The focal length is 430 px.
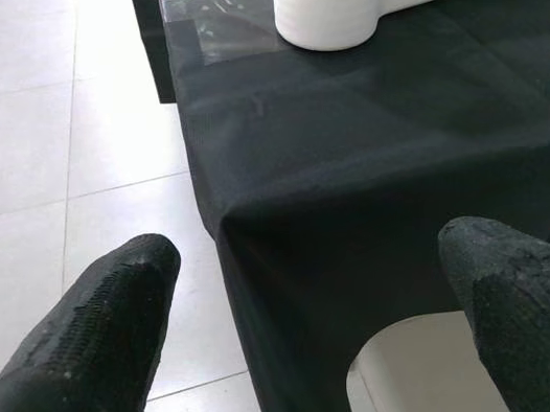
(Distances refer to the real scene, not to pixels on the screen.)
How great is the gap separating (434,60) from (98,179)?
1072mm

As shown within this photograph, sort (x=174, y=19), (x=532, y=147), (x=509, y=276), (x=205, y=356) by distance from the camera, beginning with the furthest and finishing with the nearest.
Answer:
(x=205, y=356)
(x=174, y=19)
(x=532, y=147)
(x=509, y=276)

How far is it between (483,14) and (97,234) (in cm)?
97.6

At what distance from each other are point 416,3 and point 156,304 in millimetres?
250

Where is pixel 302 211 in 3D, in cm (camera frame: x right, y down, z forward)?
(1.2, 0.3, 18.1)

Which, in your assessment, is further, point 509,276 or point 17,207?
point 17,207

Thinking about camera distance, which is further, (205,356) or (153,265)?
(205,356)

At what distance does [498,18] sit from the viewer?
0.251 meters

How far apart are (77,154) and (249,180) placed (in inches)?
45.87

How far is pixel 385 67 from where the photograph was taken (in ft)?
0.741

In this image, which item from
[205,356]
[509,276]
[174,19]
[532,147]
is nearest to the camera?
[509,276]

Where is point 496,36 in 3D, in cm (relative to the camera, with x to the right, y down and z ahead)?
(12.9, -9.9, 24.1)

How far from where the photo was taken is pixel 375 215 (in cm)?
18.9

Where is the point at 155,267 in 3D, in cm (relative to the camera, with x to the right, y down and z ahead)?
(-2.5, 1.3, 8.8)

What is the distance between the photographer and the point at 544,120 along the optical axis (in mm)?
200

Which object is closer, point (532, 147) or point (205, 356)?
point (532, 147)

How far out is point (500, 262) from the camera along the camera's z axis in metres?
0.075

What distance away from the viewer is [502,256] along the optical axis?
7.6 centimetres

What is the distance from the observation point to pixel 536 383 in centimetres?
6.6

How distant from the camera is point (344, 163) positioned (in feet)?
0.613

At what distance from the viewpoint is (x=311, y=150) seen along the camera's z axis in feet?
0.634

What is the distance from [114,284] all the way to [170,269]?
0.021 m

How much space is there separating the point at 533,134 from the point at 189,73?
177 millimetres
